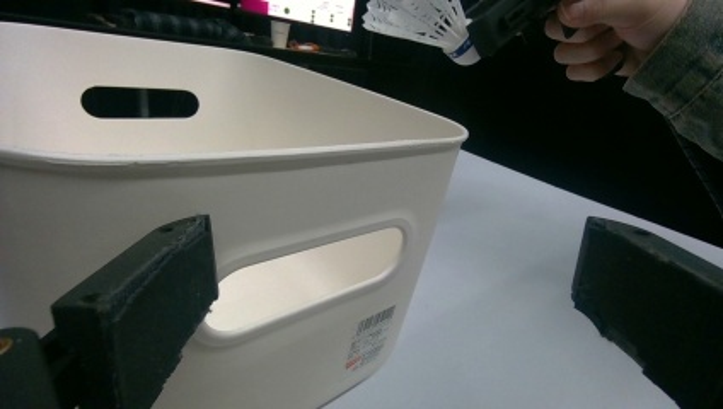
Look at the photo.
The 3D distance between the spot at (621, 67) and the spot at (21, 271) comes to 38 cm.
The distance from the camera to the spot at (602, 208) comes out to 57 cm.
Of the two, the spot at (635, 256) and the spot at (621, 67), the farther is the spot at (621, 67).
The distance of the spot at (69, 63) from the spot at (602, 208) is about 67 cm.
